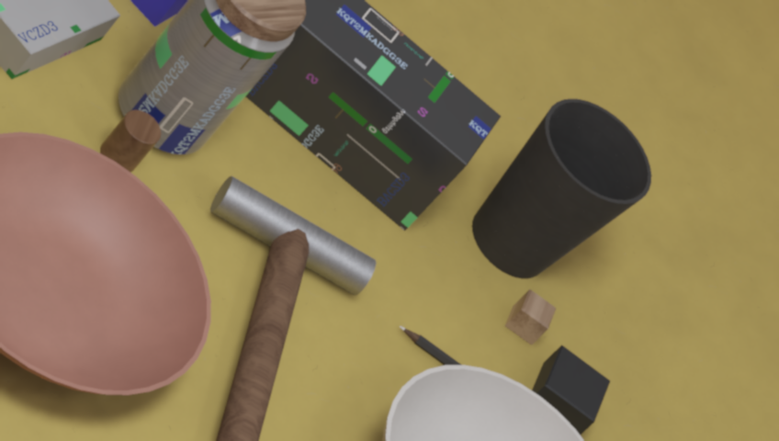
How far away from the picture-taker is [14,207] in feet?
6.373

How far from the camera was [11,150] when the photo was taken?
6.359 feet

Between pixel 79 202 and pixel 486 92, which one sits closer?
pixel 79 202

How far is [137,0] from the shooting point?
2122mm

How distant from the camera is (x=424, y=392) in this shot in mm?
2000

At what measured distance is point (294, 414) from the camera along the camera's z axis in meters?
1.982

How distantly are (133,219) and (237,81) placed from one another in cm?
11.1

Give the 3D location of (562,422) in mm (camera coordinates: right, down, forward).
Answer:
(110, 128, 2035)

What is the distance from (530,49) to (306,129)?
273 mm

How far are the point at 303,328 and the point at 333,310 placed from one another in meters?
0.034

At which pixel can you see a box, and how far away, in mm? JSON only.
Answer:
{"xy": [374, 107], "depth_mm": 2096}

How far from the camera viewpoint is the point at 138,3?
2.122 metres

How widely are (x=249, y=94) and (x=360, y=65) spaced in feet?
0.279

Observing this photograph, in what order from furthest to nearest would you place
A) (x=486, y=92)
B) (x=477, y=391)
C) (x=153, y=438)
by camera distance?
(x=486, y=92), (x=477, y=391), (x=153, y=438)

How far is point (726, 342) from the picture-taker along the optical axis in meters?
2.263

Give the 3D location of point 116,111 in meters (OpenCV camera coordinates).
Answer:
(-0.176, -0.070, 2.055)

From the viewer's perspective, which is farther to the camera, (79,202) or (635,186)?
(635,186)

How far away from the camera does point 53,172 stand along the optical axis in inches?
77.12

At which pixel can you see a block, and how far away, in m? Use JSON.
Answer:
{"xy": [530, 317], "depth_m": 2.128}
